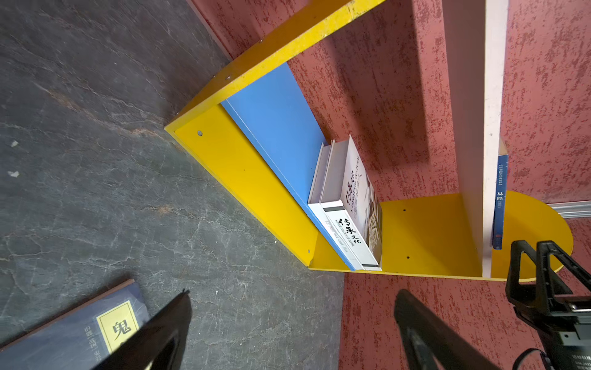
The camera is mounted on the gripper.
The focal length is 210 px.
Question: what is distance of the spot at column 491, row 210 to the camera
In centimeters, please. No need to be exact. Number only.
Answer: 28

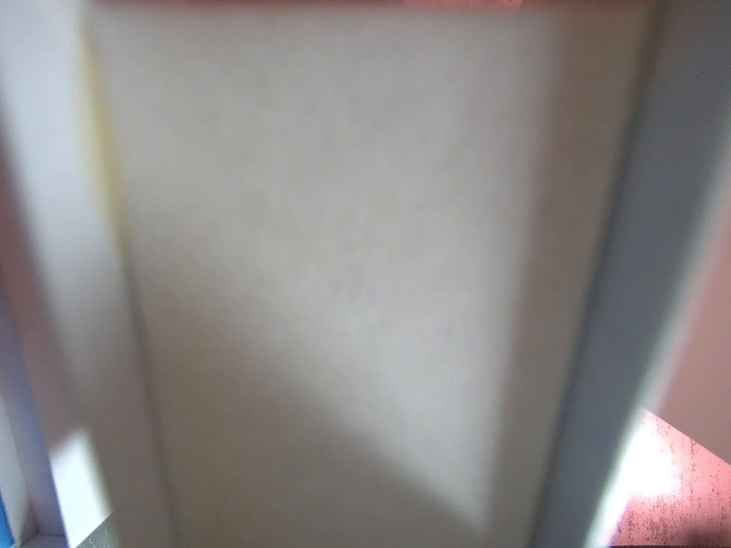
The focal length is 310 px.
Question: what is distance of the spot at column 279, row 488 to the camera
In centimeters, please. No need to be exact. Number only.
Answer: 8

